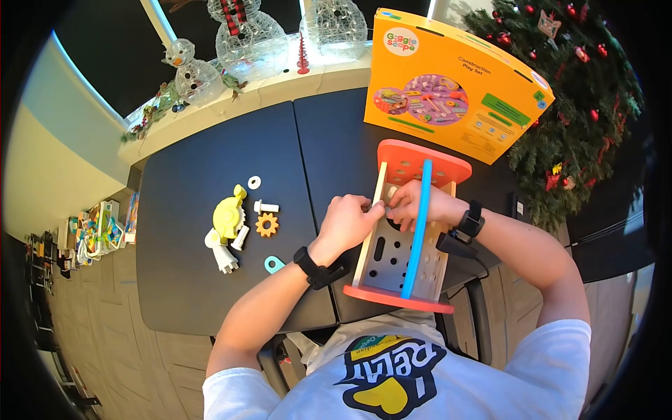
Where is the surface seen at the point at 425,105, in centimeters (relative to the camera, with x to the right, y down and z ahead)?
(21.1, -22.7, 41.9)

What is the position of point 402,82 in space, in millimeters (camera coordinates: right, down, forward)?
(147, -259, 382)

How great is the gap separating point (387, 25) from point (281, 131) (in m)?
0.39

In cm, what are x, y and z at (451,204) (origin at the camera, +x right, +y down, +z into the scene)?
(18.4, -0.1, 29.7)

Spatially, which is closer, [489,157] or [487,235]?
[487,235]

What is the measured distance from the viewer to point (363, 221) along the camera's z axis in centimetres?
33.1

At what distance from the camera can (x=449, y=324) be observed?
571mm

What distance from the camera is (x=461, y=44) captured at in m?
0.24

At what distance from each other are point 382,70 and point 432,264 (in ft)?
1.29

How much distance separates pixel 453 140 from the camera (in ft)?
1.58

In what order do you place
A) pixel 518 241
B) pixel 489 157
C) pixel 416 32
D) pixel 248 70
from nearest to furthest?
pixel 518 241, pixel 416 32, pixel 489 157, pixel 248 70

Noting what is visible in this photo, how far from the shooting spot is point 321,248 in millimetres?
309

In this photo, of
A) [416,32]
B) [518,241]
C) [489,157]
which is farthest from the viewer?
[489,157]

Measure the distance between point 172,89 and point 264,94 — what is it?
71.3 cm

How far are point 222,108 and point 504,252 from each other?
1.53 m

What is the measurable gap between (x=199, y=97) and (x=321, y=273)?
4.785 ft

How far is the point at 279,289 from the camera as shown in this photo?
294 mm

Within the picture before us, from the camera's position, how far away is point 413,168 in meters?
0.37

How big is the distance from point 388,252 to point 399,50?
40.0 cm

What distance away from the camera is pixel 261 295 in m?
0.29

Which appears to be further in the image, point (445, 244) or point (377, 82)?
point (377, 82)

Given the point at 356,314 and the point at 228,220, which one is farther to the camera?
the point at 228,220

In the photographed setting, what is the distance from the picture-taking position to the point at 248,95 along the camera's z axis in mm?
1164
